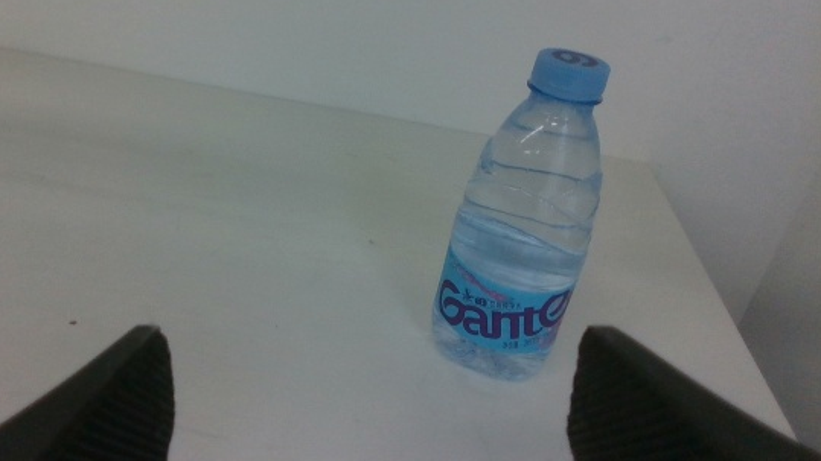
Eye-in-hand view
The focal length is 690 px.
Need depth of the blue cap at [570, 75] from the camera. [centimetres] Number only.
29.0
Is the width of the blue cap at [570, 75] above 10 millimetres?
yes
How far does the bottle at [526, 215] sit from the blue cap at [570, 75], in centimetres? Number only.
6.6
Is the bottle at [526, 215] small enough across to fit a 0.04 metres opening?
no
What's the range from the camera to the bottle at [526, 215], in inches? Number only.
12.4
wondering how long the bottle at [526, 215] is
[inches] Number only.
6.5
